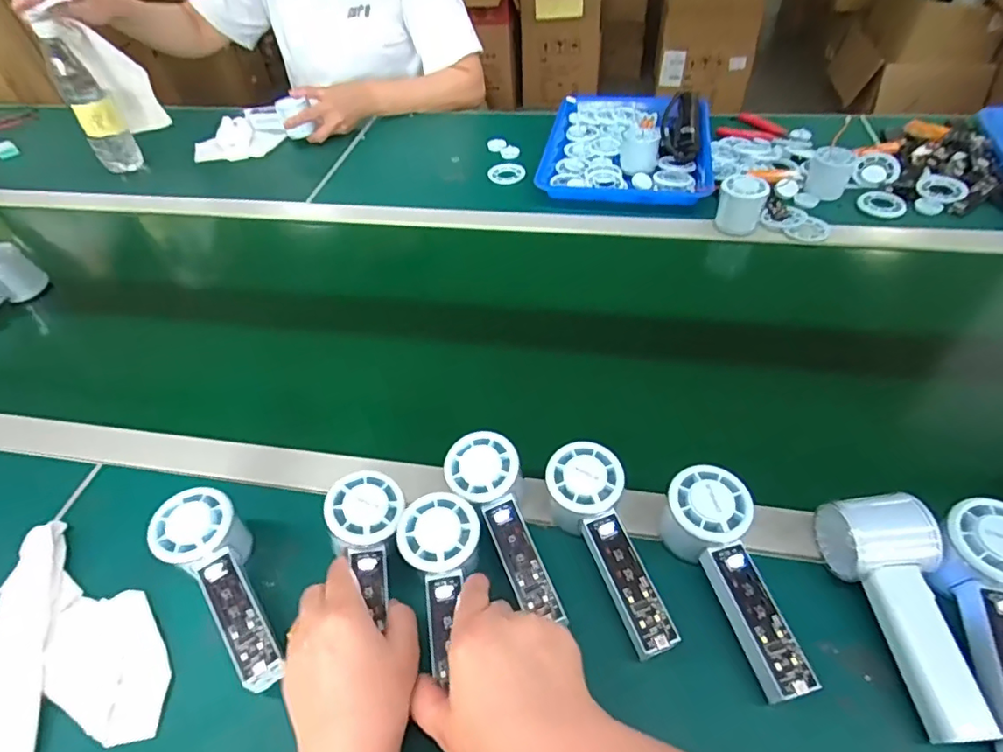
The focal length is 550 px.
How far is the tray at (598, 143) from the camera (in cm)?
88.8
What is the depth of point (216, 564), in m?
0.387
